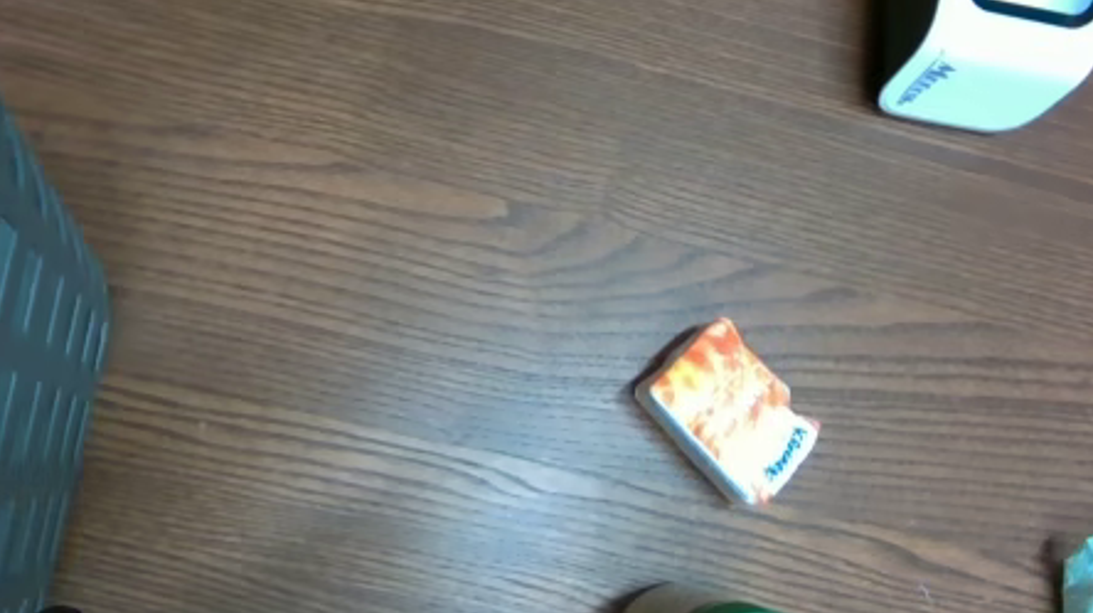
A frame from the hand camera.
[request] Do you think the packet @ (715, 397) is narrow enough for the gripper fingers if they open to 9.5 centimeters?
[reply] yep
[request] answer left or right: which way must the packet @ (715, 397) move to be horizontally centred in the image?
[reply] left
